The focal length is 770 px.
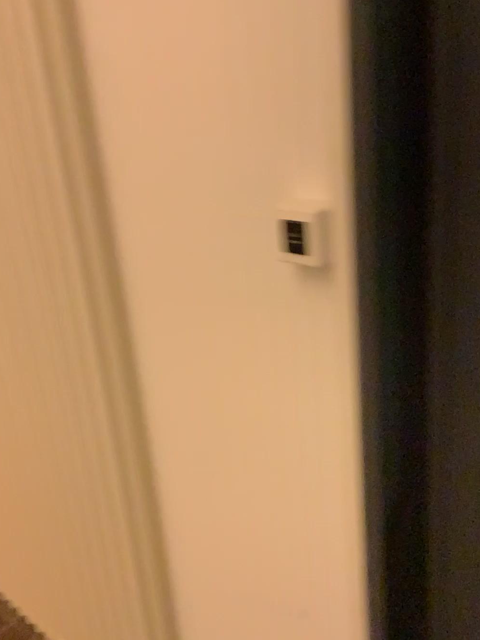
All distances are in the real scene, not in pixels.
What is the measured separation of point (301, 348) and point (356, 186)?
232 millimetres

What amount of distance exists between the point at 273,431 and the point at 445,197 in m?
0.44

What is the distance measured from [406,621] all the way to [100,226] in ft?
2.61

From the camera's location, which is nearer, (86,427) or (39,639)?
(86,427)

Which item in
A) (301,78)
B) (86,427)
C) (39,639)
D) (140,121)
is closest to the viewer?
(301,78)

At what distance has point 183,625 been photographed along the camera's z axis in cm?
156

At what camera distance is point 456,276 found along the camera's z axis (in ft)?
2.94

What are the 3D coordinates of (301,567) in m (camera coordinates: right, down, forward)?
(0.10, 0.39, 1.20)

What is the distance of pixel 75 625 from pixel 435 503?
1.11 meters

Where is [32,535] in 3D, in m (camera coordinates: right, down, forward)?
(-0.49, 0.51, 1.81)

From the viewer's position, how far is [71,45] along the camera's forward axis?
1151 mm

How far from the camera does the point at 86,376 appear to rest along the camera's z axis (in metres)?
1.39

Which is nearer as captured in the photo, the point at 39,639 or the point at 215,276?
the point at 215,276

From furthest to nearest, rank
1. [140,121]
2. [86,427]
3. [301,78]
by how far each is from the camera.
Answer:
[86,427] > [140,121] > [301,78]

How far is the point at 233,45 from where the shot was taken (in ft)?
3.20

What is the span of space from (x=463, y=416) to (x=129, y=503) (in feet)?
2.36

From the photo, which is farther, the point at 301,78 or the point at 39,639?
the point at 39,639

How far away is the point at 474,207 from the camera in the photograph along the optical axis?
34.3 inches

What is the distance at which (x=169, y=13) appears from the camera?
3.37ft

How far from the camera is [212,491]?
4.30 feet

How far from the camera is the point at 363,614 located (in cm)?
114

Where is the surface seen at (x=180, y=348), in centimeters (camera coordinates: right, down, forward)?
(-10, 5, 123)

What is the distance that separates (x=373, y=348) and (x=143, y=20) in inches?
21.2
